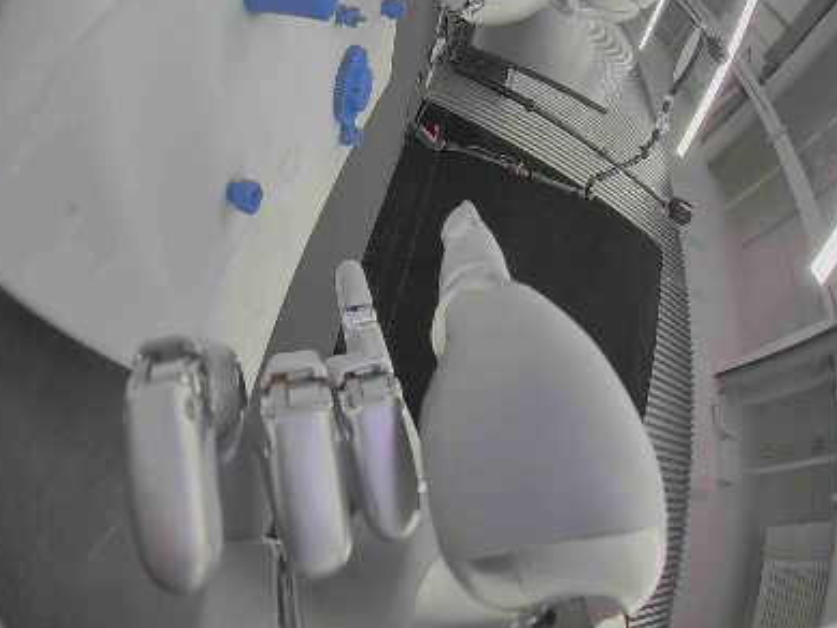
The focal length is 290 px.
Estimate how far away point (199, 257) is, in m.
0.103
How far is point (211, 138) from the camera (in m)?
0.089
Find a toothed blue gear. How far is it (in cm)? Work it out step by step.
Position in the image: (353, 82)
Edges: (352, 46), (352, 145)
Span in pixels = 145 - 46 = 99 px
Physical span: about 7.9 cm
Distance from the camera = focal length * physical span / span in pixels = 290 * 7.9 / 99 = 23.1 cm
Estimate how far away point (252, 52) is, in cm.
9.2
